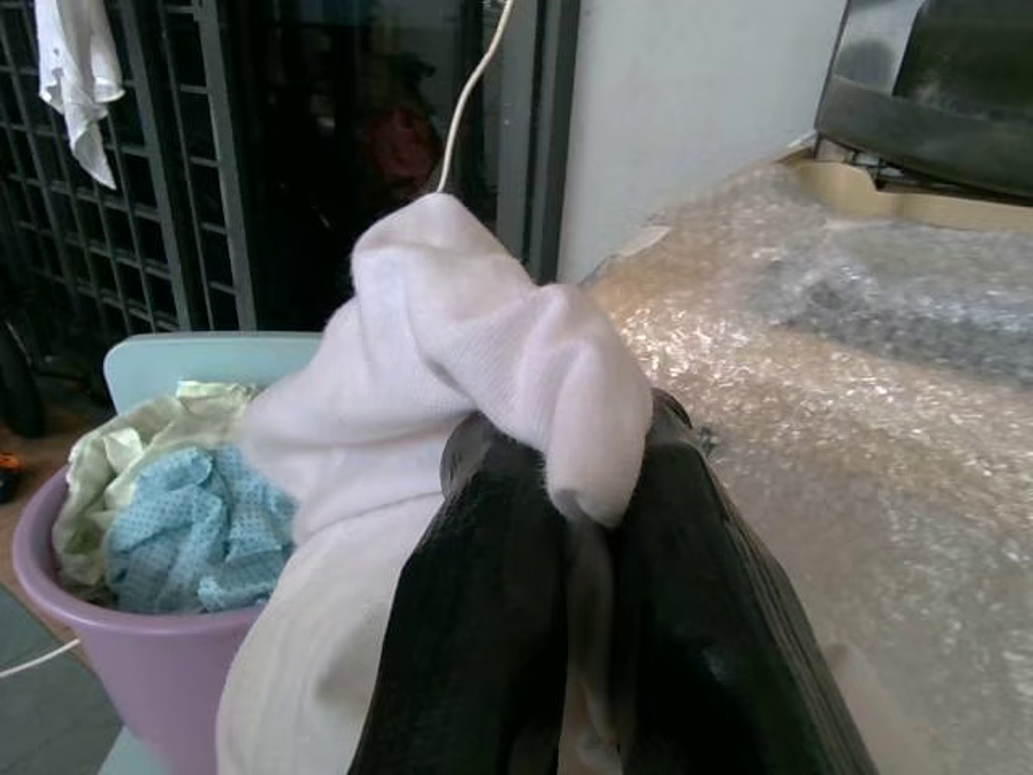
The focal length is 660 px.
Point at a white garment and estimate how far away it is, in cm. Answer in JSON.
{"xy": [81, 73], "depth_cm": 116.2}
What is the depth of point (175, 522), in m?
0.519
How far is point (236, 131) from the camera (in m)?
1.226
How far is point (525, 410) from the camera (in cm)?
7.0
